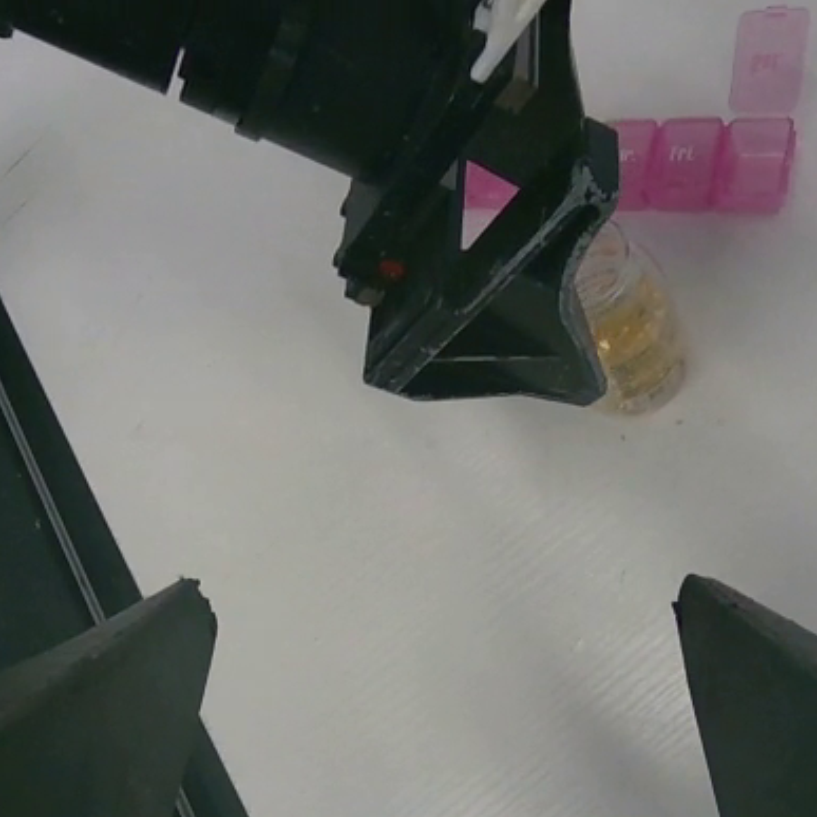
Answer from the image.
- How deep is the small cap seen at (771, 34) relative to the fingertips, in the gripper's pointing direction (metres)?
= 0.280
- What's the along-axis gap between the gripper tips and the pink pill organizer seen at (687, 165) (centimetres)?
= 25.3
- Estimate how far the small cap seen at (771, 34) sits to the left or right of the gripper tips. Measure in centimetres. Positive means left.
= -13.2
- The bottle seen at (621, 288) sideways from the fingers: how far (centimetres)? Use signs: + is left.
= -5.9
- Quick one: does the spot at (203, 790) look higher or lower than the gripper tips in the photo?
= Lower
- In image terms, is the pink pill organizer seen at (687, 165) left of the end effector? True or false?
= False
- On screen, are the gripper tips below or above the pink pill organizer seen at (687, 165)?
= Below
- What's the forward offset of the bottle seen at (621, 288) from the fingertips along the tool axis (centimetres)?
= 15.2
